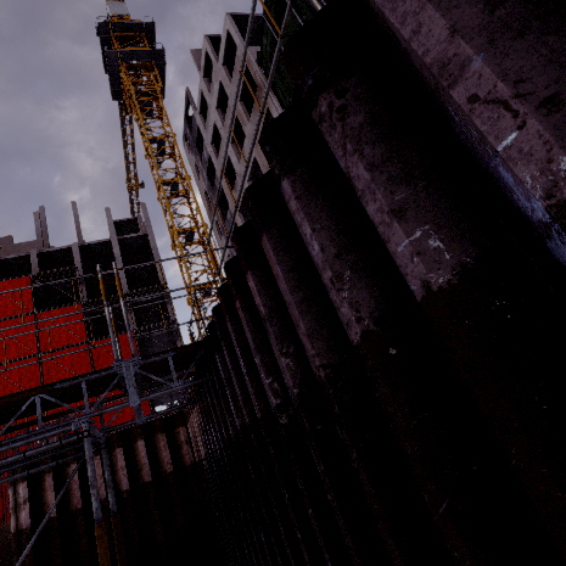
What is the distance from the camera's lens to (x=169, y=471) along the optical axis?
30.4 feet

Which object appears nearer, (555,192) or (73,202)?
(555,192)

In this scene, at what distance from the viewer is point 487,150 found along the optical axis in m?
1.00

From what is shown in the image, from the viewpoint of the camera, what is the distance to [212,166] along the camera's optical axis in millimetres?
38242

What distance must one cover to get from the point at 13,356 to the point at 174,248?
16.8m

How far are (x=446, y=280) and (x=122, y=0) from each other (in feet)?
179

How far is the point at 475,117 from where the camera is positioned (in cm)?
96

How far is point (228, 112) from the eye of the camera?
28.9 metres

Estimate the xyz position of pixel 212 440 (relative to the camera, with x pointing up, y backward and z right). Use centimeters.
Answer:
(-252, -641, -116)

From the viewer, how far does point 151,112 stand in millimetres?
36312

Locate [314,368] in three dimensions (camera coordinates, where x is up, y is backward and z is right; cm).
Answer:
(-46, -215, 16)

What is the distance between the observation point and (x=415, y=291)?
131cm

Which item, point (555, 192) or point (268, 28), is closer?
point (555, 192)

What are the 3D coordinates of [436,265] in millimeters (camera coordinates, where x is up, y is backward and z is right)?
(54, -1229, 465)

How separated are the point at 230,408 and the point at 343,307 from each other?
3412 millimetres

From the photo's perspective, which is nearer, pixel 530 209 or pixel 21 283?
pixel 530 209

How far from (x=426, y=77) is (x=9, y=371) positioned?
39.3m

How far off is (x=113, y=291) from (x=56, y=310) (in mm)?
8751

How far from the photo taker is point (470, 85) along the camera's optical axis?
3.13ft

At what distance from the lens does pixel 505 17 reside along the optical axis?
2.95 ft

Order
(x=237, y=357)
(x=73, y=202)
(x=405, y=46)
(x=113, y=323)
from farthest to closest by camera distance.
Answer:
1. (x=73, y=202)
2. (x=113, y=323)
3. (x=237, y=357)
4. (x=405, y=46)

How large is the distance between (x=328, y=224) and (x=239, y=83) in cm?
214

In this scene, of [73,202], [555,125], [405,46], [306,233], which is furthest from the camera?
[73,202]
